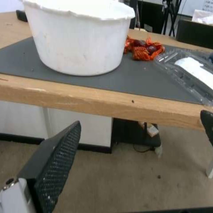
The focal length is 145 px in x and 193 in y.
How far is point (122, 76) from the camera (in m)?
0.306
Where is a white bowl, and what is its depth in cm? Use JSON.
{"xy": [77, 35], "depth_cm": 23.3}
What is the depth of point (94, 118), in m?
1.045
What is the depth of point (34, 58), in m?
0.308
